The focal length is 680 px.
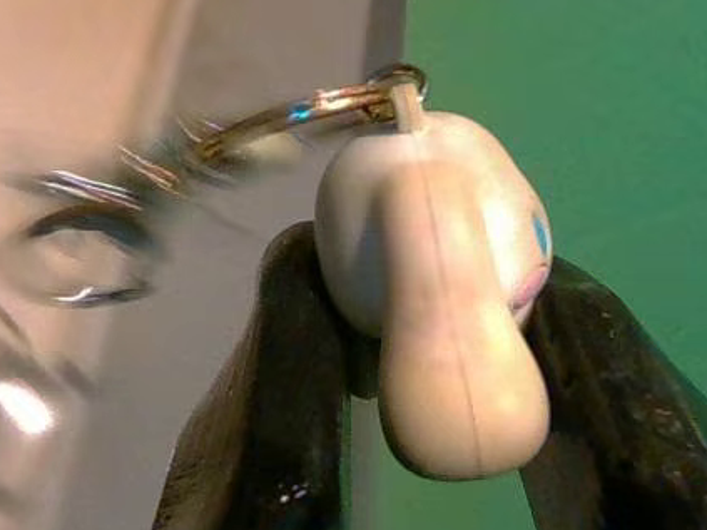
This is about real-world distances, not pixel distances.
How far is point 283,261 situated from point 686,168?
0.624ft

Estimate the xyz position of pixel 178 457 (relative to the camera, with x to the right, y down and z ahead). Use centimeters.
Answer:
(-1.7, 1.8, 6.6)

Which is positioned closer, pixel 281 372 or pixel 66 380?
pixel 281 372

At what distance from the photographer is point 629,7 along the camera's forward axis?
26.7 centimetres

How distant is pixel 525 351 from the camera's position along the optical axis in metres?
0.067

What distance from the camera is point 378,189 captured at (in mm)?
71

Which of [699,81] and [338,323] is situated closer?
[338,323]

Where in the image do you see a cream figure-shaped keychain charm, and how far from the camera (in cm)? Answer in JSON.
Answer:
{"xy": [442, 285], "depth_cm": 6.6}

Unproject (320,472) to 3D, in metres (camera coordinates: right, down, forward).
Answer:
(-0.003, 0.018, 0.060)

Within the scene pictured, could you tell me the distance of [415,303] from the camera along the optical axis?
6.6 cm

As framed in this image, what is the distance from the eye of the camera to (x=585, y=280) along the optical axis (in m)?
0.078

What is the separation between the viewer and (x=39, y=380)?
2.509 feet

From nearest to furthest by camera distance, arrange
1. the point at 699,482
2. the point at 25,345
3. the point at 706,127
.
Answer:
the point at 699,482, the point at 706,127, the point at 25,345

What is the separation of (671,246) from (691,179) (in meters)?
0.024

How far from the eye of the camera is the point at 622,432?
6.3cm

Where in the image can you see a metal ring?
[306, 109]

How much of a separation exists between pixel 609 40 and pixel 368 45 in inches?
9.21

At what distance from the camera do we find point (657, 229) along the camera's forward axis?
0.740 ft

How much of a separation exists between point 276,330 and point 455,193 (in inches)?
0.92
